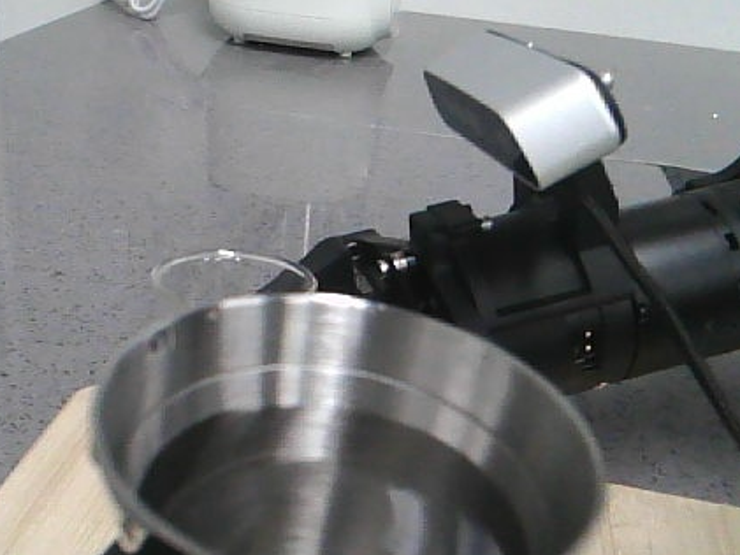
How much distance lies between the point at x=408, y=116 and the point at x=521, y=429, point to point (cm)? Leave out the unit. 70.2
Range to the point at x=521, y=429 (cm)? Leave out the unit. 9.8
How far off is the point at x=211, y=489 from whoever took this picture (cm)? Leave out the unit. 10.5
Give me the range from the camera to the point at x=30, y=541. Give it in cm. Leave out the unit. 25.6
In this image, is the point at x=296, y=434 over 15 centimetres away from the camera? no
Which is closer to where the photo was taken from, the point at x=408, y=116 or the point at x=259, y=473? point at x=259, y=473
